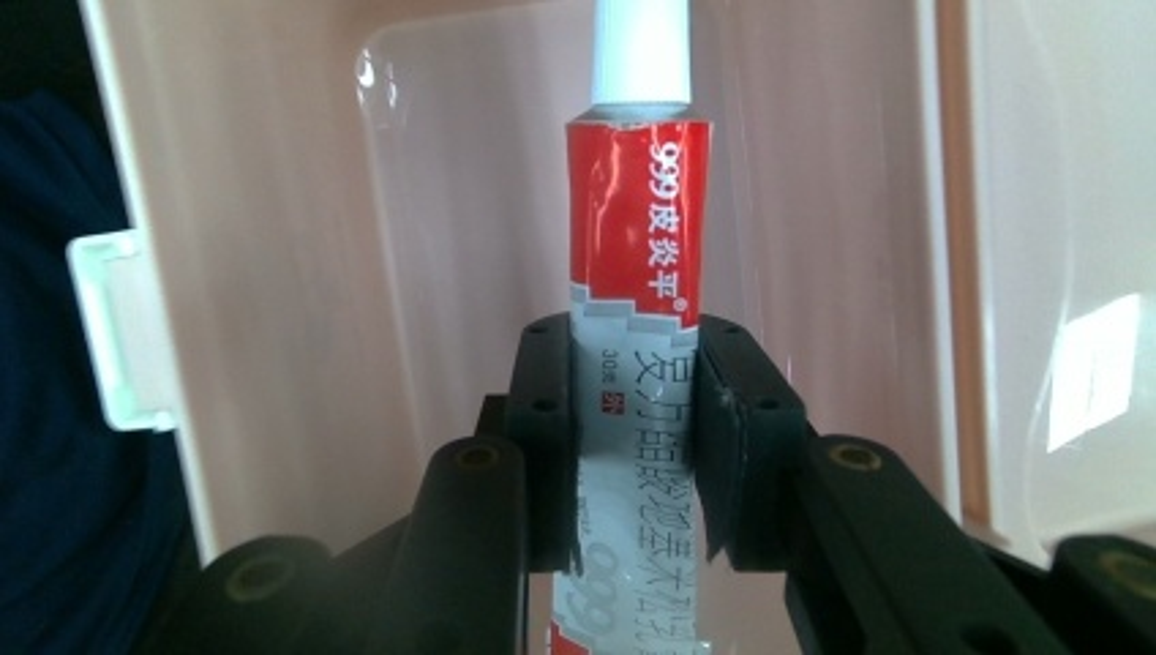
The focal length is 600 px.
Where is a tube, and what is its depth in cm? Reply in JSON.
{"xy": [636, 140], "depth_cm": 8.3}
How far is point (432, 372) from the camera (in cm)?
24.9
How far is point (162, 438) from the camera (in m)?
0.301
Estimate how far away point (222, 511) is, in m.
0.130
